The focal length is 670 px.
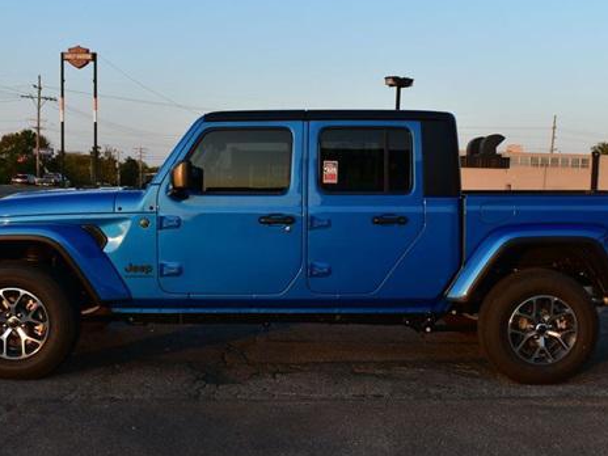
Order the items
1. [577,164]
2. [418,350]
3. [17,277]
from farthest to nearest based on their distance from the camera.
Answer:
[577,164] → [418,350] → [17,277]

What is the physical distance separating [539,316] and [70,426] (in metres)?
3.44

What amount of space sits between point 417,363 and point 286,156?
6.74ft

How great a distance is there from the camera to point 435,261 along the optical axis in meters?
5.05

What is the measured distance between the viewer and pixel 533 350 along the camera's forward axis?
5.10 m

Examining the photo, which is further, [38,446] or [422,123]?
[422,123]

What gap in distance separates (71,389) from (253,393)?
4.33ft

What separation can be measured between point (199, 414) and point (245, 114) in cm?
228

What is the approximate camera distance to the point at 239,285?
199 inches

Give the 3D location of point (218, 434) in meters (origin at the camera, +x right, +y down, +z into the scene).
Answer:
(-0.51, 1.23, 3.95)

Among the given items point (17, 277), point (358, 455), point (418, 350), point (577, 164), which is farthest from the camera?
point (577, 164)

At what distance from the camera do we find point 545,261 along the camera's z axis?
5.35m

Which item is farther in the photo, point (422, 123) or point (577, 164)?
point (577, 164)

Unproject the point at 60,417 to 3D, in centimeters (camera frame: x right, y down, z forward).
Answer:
(-154, 120, 421)

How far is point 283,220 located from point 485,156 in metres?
2.88

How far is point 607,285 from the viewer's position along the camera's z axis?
5138 mm

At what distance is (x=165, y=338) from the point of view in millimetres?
6409

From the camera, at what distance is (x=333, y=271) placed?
5.05m

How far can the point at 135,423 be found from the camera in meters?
4.11

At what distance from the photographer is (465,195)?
5211mm

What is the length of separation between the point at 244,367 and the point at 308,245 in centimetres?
120

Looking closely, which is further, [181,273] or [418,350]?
[418,350]

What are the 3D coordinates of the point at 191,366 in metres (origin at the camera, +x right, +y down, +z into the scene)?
(-0.92, 1.13, 5.45)
